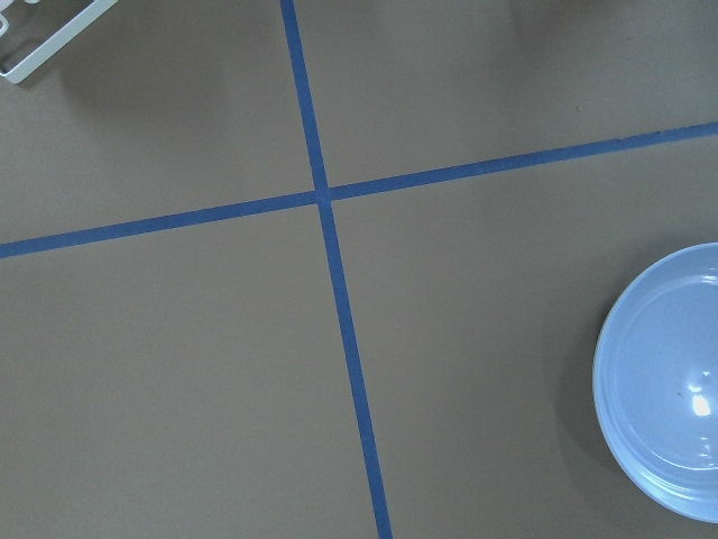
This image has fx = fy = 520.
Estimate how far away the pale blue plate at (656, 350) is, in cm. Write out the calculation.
Actual size ~ 17.0 cm
Edge pixels: (655, 263), (655, 500)
Size in the image = 500 - 263 = 237 px
Distance from the camera = focal length * actual size / size in the image = 520 * 17.0 / 237 = 37.3 cm
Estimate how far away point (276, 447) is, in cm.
37.6
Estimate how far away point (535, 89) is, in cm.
39.9
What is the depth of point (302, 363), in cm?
38.0
